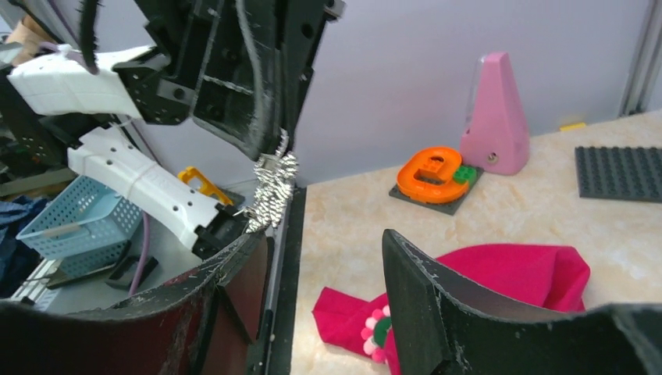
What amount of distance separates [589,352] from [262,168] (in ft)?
0.35

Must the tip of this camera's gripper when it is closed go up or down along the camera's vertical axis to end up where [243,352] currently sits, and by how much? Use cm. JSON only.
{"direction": "down", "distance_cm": 3.2}

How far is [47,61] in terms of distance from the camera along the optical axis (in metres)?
0.35

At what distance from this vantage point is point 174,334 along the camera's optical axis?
61 millimetres

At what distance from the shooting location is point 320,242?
59.8cm

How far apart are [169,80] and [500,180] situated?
1.879 ft

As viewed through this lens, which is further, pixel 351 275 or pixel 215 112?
pixel 351 275

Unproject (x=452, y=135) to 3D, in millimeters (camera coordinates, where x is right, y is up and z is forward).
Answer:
(263, 118, 733)

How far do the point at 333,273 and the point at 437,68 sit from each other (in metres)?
0.43

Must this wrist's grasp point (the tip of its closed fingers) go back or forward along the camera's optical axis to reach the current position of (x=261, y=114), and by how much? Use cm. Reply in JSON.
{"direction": "back", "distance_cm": 2.3}

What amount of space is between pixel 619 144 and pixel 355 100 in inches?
18.92

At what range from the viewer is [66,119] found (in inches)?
16.28

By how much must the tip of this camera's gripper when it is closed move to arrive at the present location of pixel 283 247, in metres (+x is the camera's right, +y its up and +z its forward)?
(-0.083, -0.084, 0.468)

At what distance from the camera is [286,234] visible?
0.64 m

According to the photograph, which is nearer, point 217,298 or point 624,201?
point 217,298

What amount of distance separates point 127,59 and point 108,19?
41.0 cm

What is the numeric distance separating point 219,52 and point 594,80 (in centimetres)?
76.8

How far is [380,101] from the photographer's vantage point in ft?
2.25

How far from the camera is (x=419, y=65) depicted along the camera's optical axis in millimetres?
640

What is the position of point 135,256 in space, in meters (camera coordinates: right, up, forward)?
(-0.393, -0.134, 0.672)

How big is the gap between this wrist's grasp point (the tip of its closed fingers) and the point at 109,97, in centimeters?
29.3

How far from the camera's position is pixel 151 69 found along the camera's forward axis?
270 mm

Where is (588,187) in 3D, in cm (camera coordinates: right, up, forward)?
(40.2, 0.3, 52.3)

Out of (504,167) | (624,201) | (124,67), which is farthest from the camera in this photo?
(504,167)

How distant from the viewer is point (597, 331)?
1.36 inches

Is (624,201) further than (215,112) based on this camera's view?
Yes

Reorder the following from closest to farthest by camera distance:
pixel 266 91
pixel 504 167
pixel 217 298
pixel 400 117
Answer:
pixel 217 298 → pixel 266 91 → pixel 504 167 → pixel 400 117
